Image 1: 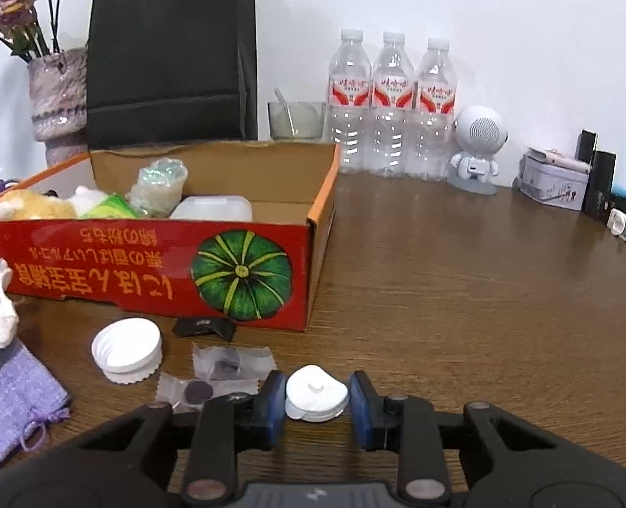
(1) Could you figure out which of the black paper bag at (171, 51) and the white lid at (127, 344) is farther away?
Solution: The more distant is the black paper bag.
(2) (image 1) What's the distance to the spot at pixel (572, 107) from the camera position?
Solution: 491 mm from the camera.
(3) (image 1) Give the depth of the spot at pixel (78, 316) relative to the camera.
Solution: It's roughly 221 mm from the lens.
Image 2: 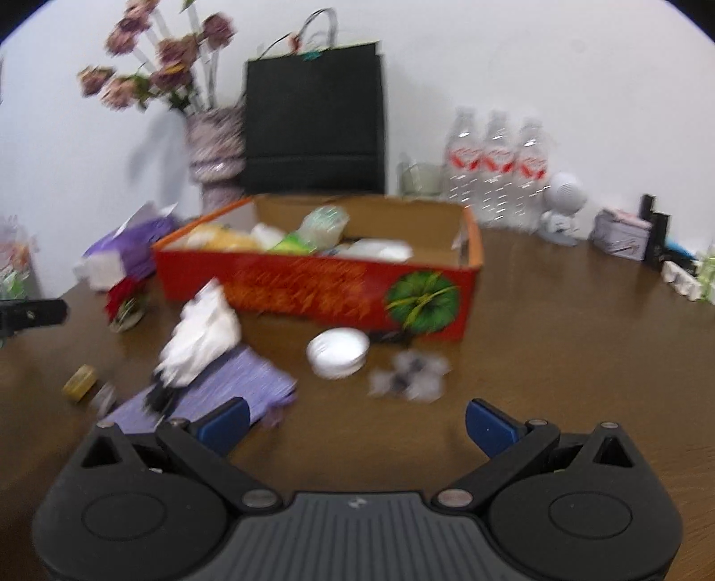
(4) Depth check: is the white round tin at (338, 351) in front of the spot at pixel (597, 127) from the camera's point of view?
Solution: Yes.
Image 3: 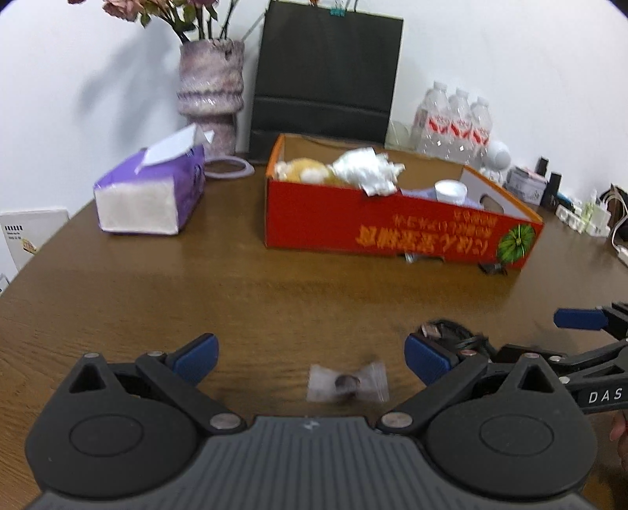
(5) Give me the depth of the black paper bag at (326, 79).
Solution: About 442 mm.
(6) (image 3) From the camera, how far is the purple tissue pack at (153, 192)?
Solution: Estimated at 249 mm.
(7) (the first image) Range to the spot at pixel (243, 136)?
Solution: Roughly 473 mm.
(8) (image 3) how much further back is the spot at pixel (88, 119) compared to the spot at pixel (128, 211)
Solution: That's about 246 mm.
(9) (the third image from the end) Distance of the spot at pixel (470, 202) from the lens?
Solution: Somewhere near 463 mm.
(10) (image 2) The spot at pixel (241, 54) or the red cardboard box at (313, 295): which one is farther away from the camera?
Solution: Farther: the spot at pixel (241, 54)
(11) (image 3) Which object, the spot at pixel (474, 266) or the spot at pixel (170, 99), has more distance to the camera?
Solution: That's the spot at pixel (170, 99).
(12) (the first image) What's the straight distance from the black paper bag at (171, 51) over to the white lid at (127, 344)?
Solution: roughly 420 mm
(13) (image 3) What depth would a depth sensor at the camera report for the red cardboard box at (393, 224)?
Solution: About 264 mm from the camera.
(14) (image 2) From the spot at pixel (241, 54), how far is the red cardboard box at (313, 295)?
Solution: My estimate is 625 mm.
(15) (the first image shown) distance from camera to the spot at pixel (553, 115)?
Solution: 507 mm, roughly.
